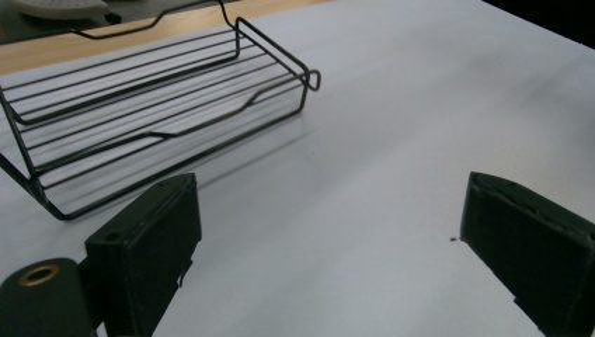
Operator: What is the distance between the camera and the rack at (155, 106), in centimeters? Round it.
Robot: That's 27 cm.
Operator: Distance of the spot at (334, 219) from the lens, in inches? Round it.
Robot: It's 8 in away.
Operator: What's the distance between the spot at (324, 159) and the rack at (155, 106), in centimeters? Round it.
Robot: That's roughly 16 cm.
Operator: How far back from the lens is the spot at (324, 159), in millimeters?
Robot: The depth is 249 mm.
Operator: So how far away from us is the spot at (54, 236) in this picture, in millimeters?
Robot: Depth: 184 mm.
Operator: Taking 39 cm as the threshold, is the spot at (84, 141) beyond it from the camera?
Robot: No.
